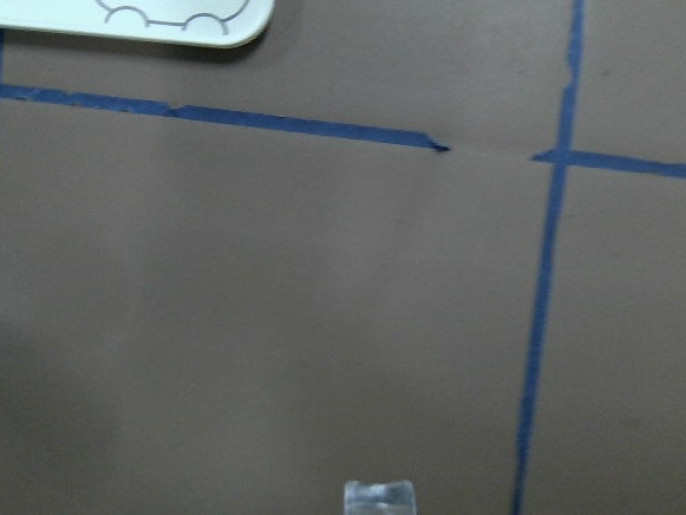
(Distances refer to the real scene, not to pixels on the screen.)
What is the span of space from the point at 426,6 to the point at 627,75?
140 mm

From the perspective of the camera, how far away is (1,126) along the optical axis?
0.382 m

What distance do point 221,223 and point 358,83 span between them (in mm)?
134

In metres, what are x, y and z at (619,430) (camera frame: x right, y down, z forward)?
(0.187, 0.117, 0.371)

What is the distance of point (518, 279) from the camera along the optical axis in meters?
0.370

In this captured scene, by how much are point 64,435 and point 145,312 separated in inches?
4.28

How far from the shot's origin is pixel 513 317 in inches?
14.61

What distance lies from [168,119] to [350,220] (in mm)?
144

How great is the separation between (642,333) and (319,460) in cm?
23.6

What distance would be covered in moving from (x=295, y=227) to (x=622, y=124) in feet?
0.746

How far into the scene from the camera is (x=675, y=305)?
1.201ft

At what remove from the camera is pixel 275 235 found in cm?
37.7

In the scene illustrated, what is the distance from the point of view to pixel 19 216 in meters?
0.384

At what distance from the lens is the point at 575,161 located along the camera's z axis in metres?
0.366

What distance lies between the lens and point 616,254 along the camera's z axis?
1.203 feet

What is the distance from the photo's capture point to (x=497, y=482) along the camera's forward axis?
1.232 feet

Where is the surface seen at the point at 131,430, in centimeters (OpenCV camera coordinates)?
(-15.1, 12.3, 38.6)

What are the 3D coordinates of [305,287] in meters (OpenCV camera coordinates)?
(-0.026, 0.021, 0.377)
